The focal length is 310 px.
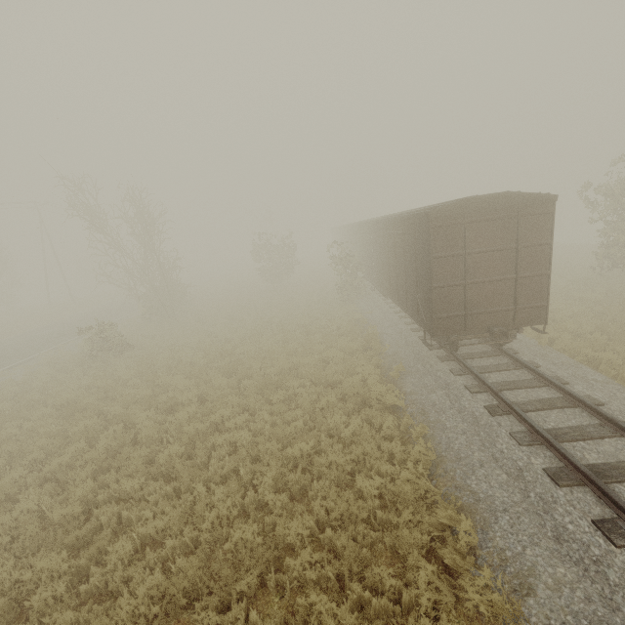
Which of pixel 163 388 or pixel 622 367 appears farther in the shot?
pixel 163 388

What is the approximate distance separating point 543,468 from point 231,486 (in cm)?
598

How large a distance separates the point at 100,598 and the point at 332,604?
3.96 metres

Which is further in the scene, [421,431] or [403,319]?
[403,319]

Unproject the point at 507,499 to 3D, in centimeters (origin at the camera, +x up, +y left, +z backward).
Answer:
(-319, -332, -533)

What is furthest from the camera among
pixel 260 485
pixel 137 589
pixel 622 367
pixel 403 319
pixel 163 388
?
pixel 403 319

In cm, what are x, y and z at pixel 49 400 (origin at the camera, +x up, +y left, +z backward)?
(-322, 960, -1140)

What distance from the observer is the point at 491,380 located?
28.9 ft

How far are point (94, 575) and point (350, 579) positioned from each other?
4.24 m

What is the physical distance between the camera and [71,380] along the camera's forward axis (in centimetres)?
1376

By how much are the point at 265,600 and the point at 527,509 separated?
443cm

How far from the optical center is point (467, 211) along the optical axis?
848 cm

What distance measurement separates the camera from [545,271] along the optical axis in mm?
8898

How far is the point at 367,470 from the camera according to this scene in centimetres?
664

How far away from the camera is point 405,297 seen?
11820 mm

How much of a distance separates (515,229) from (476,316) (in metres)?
2.63

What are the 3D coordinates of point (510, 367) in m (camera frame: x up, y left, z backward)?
(-1.63, -5.85, -9.25)

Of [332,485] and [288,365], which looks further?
[288,365]

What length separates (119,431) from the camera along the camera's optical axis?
883 cm

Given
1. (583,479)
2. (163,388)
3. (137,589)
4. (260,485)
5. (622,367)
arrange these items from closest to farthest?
(137,589) < (583,479) < (260,485) < (622,367) < (163,388)

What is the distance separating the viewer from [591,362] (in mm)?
9953

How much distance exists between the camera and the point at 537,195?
330 inches
